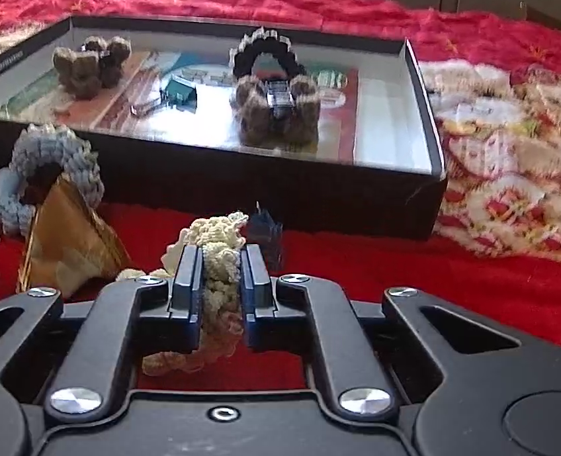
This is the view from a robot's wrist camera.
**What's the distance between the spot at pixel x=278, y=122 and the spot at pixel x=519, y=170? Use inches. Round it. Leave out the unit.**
6

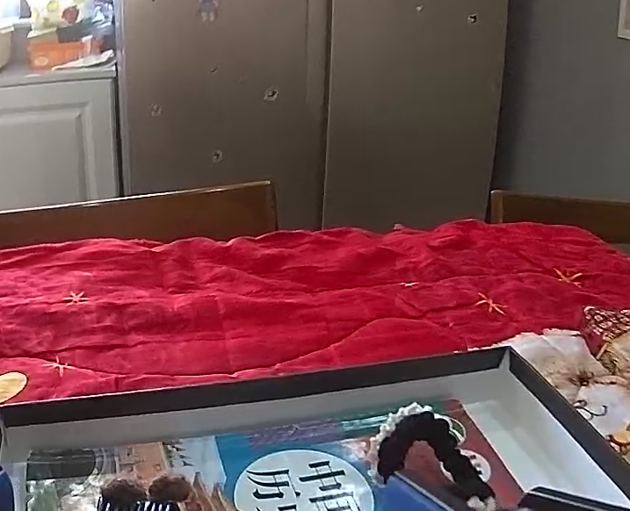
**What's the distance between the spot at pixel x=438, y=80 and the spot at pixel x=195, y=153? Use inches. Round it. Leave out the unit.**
24

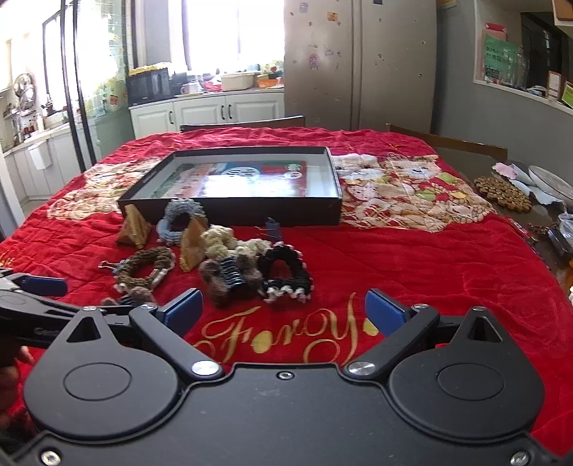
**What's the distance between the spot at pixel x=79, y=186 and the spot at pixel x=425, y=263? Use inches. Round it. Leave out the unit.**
28

